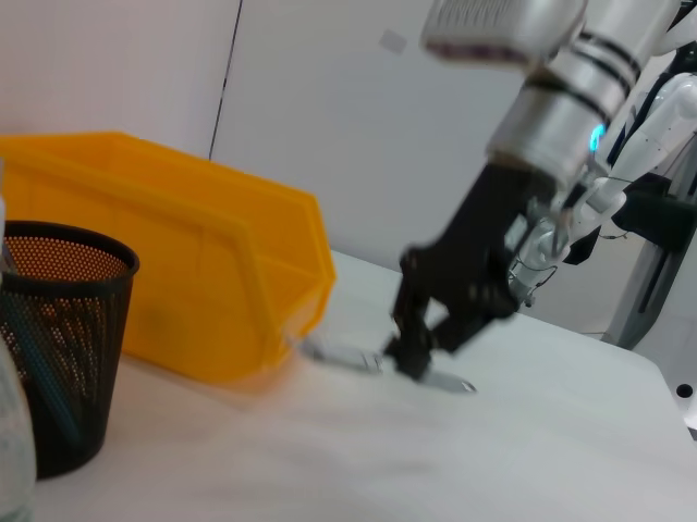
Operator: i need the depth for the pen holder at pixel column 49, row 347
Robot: 286 mm
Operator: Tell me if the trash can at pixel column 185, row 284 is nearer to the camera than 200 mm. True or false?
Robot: False
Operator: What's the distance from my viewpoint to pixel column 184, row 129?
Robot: 791 mm
